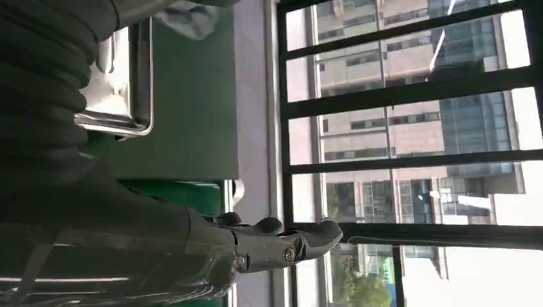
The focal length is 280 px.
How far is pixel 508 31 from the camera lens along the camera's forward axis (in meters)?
2.013

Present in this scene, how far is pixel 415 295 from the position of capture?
2.180m

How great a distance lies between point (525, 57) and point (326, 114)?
1447 mm

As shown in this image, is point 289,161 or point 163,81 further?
point 289,161

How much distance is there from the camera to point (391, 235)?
217.5 cm

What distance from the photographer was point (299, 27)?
2.628 metres

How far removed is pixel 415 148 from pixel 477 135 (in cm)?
42.8

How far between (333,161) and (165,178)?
208.6cm

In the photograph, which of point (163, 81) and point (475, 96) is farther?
point (475, 96)

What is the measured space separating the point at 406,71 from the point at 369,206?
45.23 inches

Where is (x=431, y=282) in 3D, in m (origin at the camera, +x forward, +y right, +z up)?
(2.146, 1.248, -0.994)

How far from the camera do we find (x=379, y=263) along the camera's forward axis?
2.223 metres

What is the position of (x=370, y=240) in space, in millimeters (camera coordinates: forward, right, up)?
(2213, 787, -685)

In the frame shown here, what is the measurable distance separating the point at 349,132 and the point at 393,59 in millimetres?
703

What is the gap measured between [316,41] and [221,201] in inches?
89.12

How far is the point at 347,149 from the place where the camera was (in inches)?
94.80

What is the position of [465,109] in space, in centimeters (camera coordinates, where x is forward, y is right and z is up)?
(208.5, 146.5, 35.3)

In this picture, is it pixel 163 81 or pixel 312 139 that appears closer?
pixel 163 81

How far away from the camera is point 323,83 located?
8.326 feet

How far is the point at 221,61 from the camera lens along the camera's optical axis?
0.669 m

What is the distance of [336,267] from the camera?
2.372 metres
